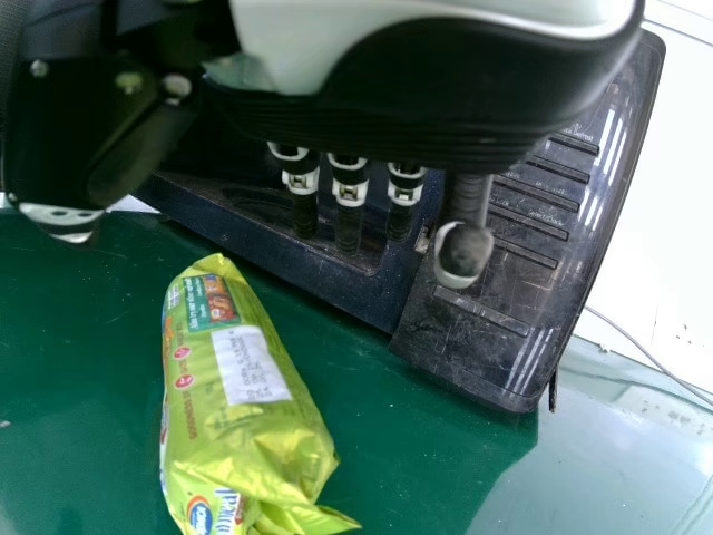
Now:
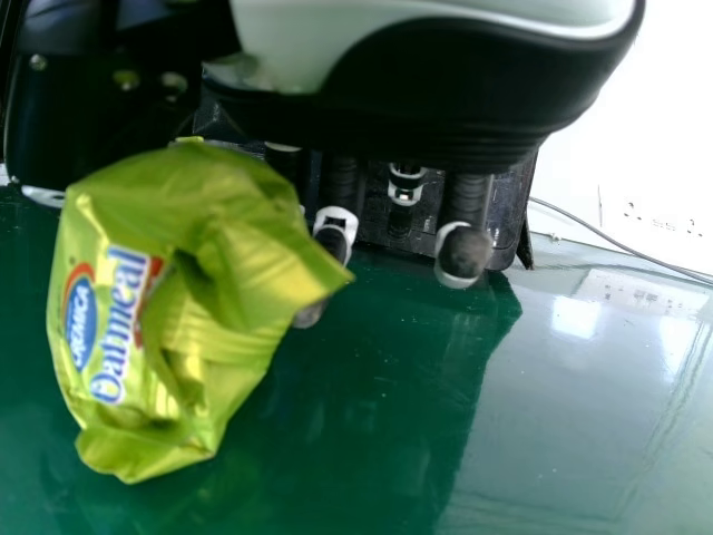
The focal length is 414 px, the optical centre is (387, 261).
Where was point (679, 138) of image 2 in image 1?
out of view
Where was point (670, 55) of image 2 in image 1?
out of view
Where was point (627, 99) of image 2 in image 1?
[699, 223]
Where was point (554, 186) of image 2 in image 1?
[613, 298]
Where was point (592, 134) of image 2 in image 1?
[659, 253]
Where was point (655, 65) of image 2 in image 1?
out of view
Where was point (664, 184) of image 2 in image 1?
out of view
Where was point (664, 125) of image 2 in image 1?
out of view
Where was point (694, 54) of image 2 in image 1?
out of view
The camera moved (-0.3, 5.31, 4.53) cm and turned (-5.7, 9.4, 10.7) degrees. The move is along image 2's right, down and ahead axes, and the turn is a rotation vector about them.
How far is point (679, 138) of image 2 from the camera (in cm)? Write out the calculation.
Match in image 1: out of view, so can't triangulate
Depth ≈ 54.4 cm
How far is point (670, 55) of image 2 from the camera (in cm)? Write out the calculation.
Match in image 1: out of view, so can't triangulate
Depth ≈ 51.5 cm
